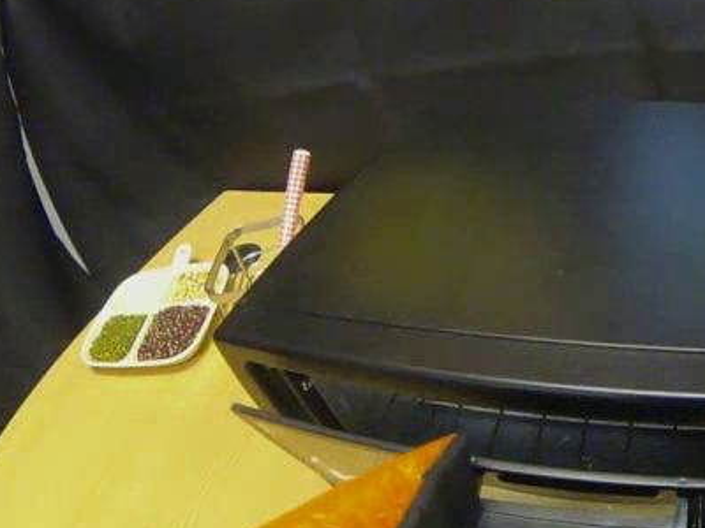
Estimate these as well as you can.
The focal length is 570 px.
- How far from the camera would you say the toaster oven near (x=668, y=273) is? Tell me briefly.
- The range from the camera to the toaster oven near (x=668, y=273) is 6.5 in.
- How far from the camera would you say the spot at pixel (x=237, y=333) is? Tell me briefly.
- The range from the camera to the spot at pixel (x=237, y=333) is 8.0 in.
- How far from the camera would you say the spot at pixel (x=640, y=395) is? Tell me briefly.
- The range from the camera to the spot at pixel (x=640, y=395) is 5.1 in.
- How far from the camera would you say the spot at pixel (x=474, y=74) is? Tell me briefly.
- The range from the camera to the spot at pixel (x=474, y=74) is 21.0 in.
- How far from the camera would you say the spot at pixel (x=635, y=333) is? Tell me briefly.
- The range from the camera to the spot at pixel (x=635, y=333) is 5.8 in.
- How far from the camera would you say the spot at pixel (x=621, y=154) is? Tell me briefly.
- The range from the camera to the spot at pixel (x=621, y=154) is 9.6 in.
